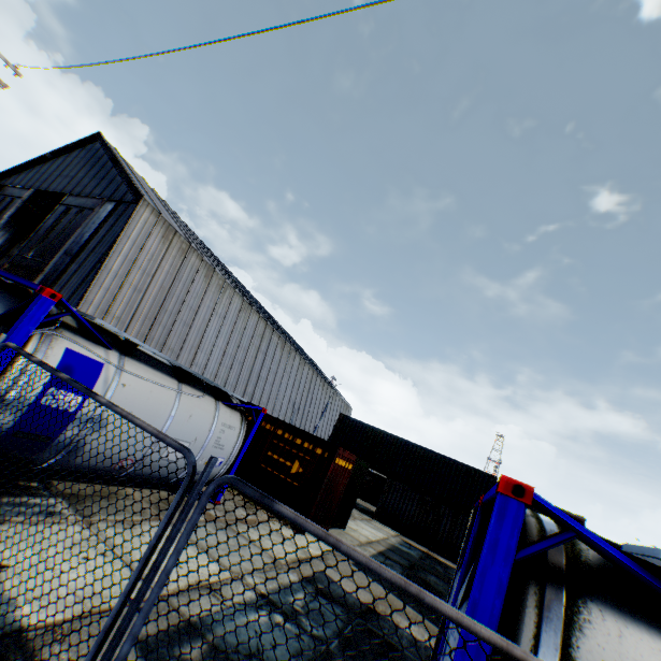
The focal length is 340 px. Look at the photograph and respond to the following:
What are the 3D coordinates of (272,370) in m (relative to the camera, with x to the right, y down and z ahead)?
(-6.00, 4.21, 35.66)

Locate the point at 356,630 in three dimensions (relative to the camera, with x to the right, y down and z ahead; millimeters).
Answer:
(484, 5620, 6333)

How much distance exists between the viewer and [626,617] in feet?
7.38

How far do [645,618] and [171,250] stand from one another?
83.9ft

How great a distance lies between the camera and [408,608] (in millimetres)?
8897

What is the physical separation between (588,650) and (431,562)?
18.8 meters

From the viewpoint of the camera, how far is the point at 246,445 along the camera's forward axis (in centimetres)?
1047

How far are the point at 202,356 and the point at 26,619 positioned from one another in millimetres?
23945

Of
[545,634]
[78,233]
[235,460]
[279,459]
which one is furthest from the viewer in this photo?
[78,233]

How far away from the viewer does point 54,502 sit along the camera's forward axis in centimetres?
581

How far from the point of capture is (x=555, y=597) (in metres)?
2.36

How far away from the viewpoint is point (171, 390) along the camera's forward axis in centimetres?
782

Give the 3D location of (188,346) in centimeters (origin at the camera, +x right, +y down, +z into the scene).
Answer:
(-1025, 123, 2498)

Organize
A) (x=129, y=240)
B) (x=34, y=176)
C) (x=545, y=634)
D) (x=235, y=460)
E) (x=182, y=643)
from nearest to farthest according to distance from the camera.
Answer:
(x=545, y=634) < (x=182, y=643) < (x=235, y=460) < (x=129, y=240) < (x=34, y=176)

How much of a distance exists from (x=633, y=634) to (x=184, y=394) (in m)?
8.12

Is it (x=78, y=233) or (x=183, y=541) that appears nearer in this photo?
(x=183, y=541)

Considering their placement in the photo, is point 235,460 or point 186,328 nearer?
point 235,460

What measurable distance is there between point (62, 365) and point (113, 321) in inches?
635

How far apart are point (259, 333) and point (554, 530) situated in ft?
103

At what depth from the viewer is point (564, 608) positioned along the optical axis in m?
2.31

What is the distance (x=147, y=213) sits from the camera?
21.5 metres

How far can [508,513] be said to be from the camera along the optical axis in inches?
97.9
